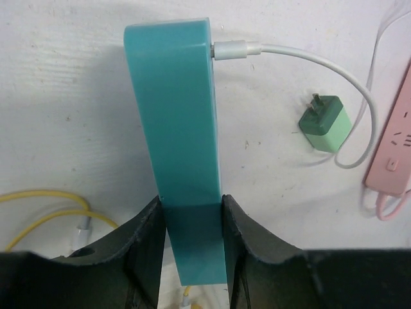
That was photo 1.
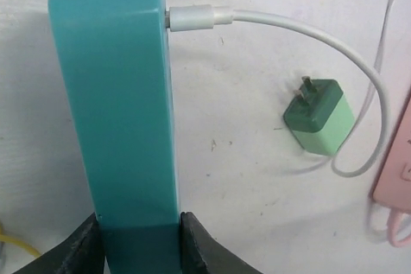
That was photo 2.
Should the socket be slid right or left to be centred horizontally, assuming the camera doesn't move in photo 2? Left
